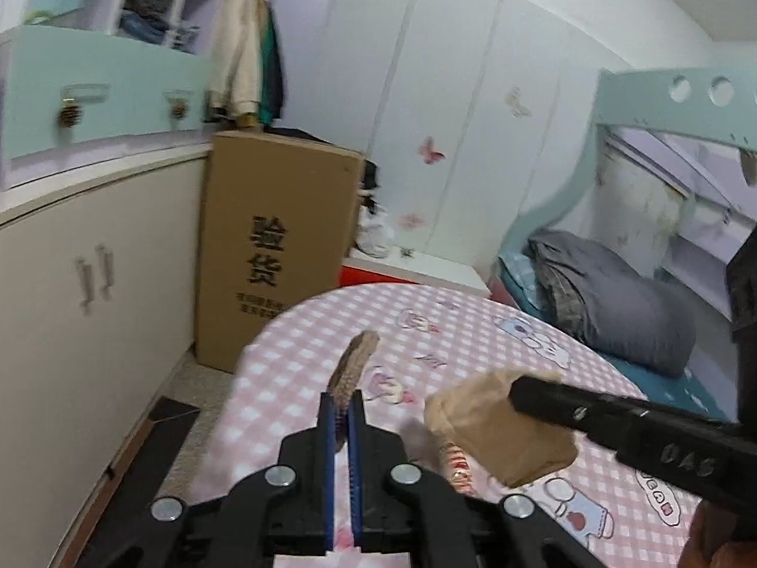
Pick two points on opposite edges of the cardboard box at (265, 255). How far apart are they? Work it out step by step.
Physical span ≈ 45.3 cm
Opposite edges: (200, 245), (340, 267)
Span in pixels = √((340 - 200)² + (267 - 245)²) = 142 px
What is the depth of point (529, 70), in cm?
128.3
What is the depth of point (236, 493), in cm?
7.2
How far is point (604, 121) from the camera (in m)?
1.234
